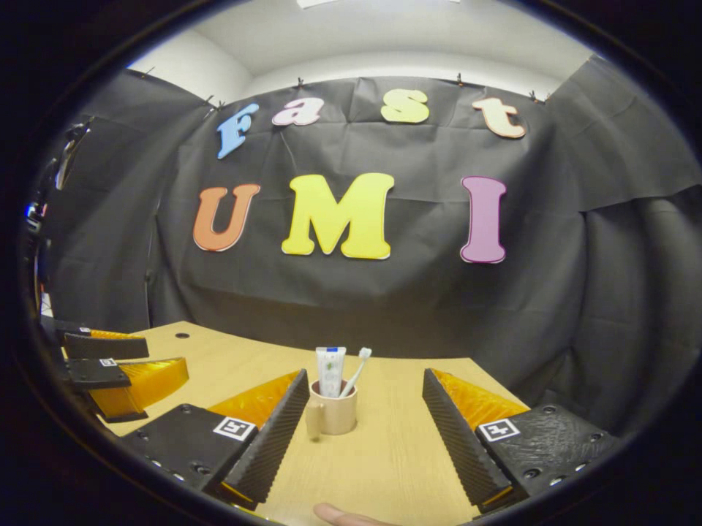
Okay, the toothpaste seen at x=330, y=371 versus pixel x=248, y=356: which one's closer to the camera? The toothpaste seen at x=330, y=371 is nearer the lens.
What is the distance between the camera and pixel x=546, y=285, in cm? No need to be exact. Close to 55 cm.
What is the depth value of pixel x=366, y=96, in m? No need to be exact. Pixel x=366, y=96 sits about 0.79 m away.
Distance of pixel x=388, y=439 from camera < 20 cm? no
